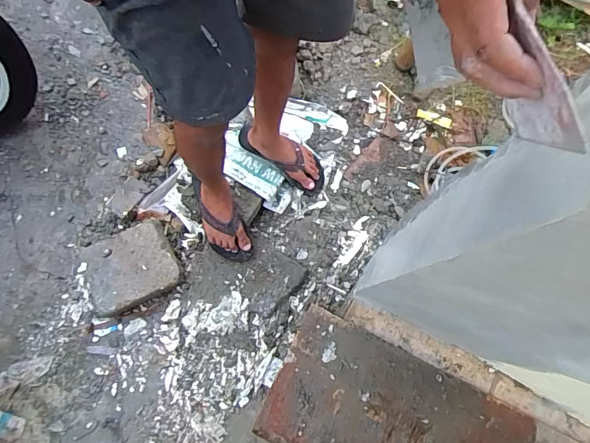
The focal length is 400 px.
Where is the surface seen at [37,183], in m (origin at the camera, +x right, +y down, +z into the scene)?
(-0.769, -0.115, 1.230)

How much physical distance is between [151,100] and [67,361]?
81.0 centimetres

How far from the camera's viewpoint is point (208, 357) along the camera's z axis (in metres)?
1.120

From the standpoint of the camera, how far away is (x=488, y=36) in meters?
0.253

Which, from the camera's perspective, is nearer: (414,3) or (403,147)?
(414,3)

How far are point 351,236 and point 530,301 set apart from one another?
0.750m

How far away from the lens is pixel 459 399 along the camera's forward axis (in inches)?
38.29

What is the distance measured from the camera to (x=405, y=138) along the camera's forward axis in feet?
4.288

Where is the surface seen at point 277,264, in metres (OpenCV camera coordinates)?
(-0.048, 0.118, 1.136)

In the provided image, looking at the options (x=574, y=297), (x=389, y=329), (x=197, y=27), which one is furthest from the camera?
(x=389, y=329)

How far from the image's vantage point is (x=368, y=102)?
135.2 cm

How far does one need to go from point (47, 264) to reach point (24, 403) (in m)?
0.372

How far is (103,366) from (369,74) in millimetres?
1219

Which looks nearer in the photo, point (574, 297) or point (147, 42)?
point (574, 297)

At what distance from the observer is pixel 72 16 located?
1371mm

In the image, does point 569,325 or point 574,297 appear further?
point 569,325

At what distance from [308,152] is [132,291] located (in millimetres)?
629

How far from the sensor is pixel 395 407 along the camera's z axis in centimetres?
95.8

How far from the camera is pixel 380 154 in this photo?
1.301 m

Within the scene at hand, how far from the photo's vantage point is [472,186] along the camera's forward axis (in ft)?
1.726

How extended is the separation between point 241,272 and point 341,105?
652 mm

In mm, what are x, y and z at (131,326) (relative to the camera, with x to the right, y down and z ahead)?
(-454, 292, 1150)

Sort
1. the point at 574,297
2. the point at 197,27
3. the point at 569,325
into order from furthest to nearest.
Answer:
1. the point at 197,27
2. the point at 569,325
3. the point at 574,297
